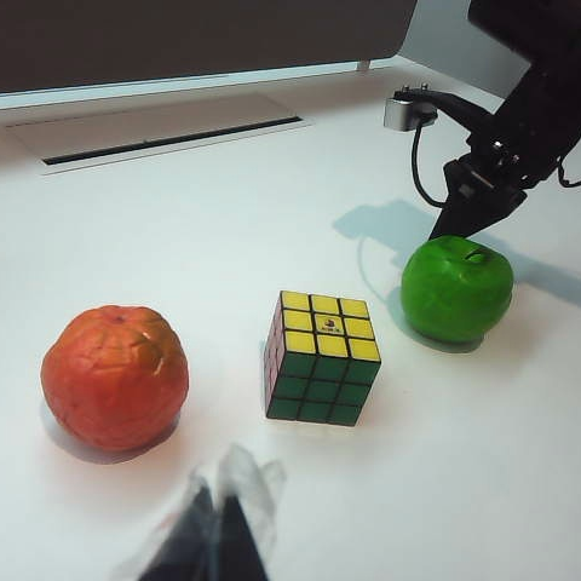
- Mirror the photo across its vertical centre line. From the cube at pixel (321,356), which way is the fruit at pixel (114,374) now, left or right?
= right
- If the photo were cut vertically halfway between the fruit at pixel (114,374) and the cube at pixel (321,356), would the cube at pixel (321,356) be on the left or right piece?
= right
